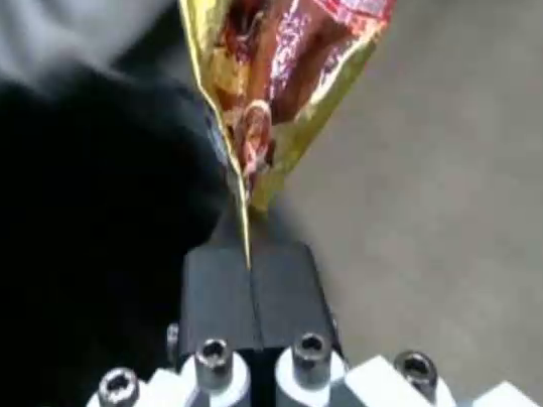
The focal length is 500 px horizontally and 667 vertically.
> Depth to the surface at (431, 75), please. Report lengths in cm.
approx. 89.5 cm
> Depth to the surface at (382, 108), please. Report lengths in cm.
approx. 87.3 cm
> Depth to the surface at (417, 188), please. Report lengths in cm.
approx. 72.2 cm
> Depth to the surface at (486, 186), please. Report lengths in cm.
approx. 69.1 cm
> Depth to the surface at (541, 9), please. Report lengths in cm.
approx. 93.9 cm
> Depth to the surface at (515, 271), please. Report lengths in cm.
approx. 59.5 cm
